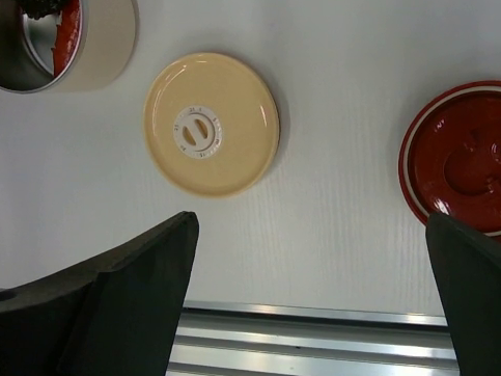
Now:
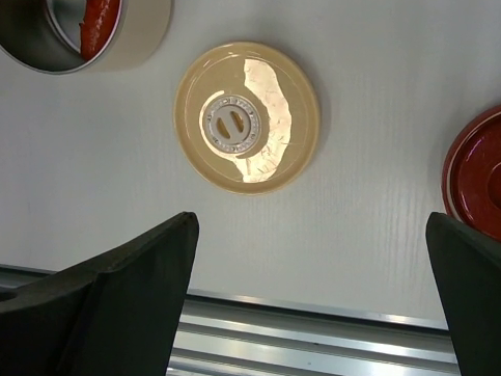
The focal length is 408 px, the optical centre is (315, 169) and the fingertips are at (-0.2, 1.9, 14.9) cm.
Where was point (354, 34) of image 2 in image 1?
[305, 39]
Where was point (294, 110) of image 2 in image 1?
[253, 114]
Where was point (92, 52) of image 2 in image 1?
[63, 72]
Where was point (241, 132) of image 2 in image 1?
[205, 138]
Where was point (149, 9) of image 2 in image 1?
[112, 29]
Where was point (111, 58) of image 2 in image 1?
[78, 76]
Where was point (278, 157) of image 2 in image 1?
[241, 160]
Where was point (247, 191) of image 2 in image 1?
[215, 195]
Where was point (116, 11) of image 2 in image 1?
[79, 31]
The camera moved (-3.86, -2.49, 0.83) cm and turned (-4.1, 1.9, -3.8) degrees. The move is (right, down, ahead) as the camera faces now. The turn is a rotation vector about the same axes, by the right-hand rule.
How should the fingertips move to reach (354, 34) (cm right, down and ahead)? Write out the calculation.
Same point in image 1: (305, 39)
Lens distortion: small
Without the rotation = (305, 39) rotated by (4.1, -1.9, 3.8) degrees = (301, 5)
Disparity in x = 301 − 354 = -53 px
Pixels from centre = 301 − 315 = -14 px
Depth = (focal length × move right − pixels from centre × move ahead) / disparity = (408 × (-3.86) − (-14) × 0.83) / (-53) = (-1574.88 − (-11.62)) / (-53) = -1563.26 / (-53) = 29.5 cm
Right of the camera = (x − centre x) × depth / focal length = (354 − 315) × 29.5 / 408 = 2.8 cm
Down from the camera = (y − centre y) × depth / focal length = (34 − 169) × 29.5 / 408 = -9.8 cm
From the fingertips = (right, down, depth) − fingertips = (2.8, -9.8, 29.5) − (-0.2, 1.9, 14.9) = (3.0, -11.7, 14.6) cm
Would closing now pinch that exact spot? no
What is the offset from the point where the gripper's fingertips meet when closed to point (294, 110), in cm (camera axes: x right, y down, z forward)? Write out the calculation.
Same point in image 1: (253, 114)
Lens distortion: small
Without the rotation = (253, 114) rotated by (4.1, -1.9, 3.8) degrees = (243, 79)
Disparity in x = 243 − 294 = -51 px
Pixels from centre = 243 − 315 = -72 px
Depth = (focal length × move right − pixels from centre × move ahead) / disparity = (408 × (-3.86) − (-72) × 0.83) / (-51) = (-1574.88 − (-59.76)) / (-51) = -1515.12 / (-51) = 29.7 cm
Right of the camera = (x − centre x) × depth / focal length = (294 − 315) × 29.7 / 408 = -1.5 cm
Down from the camera = (y − centre y) × depth / focal length = (110 − 169) × 29.7 / 408 = -4.3 cm
From the fingertips = (right, down, depth) − fingertips = (-1.5, -4.3, 29.7) − (-0.2, 1.9, 14.9) = (-1.3, -6.2, 14.8) cm
Would closing now pinch that exact spot? no
